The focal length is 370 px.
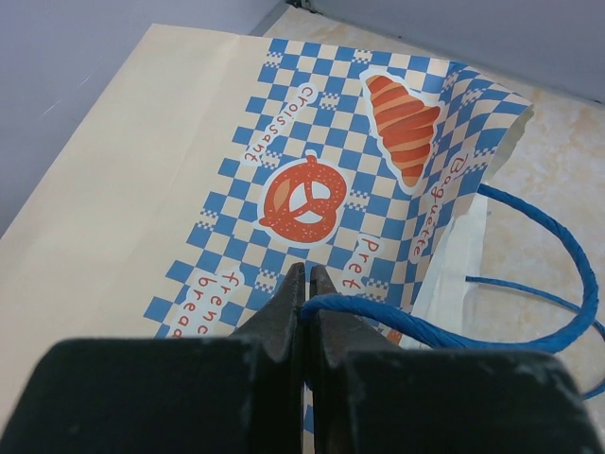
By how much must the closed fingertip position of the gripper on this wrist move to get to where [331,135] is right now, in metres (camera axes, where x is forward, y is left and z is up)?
(0.082, -0.014, 0.077)

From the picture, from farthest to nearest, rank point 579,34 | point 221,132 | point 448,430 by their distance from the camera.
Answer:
point 579,34 → point 221,132 → point 448,430

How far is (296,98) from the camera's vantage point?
0.812 feet

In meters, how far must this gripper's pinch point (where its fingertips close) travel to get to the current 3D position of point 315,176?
0.09

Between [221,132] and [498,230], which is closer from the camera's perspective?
[221,132]

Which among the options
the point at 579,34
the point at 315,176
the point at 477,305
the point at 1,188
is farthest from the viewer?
the point at 579,34

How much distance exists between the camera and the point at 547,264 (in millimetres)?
317

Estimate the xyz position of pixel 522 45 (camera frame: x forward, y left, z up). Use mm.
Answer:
(419, -247, 209)

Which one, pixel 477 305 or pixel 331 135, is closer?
pixel 331 135

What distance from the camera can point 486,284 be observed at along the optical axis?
31.5cm

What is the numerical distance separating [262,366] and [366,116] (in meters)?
0.21

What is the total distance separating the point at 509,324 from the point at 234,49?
30.8 cm

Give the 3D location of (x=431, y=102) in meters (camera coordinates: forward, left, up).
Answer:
(0.217, -0.073, 0.074)

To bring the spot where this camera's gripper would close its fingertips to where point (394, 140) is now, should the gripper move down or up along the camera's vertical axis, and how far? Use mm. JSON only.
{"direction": "up", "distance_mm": 71}

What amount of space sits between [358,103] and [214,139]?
9.9cm

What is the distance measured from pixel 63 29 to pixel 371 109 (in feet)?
0.95

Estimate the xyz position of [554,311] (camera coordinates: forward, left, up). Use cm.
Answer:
(30.0, -20.3, -6.9)

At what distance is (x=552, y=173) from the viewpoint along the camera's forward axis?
354 mm

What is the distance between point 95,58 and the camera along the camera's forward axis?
14.08 inches

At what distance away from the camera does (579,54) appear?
0.40 metres

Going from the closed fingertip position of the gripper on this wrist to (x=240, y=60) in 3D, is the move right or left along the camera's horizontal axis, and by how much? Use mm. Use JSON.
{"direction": "left", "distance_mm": 50}

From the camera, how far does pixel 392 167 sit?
216mm

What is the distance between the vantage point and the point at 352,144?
0.23 m

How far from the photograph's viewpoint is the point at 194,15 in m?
0.43

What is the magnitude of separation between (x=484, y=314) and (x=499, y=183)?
0.433ft

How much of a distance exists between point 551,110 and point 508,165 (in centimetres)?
9.0

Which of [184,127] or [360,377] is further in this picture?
[184,127]
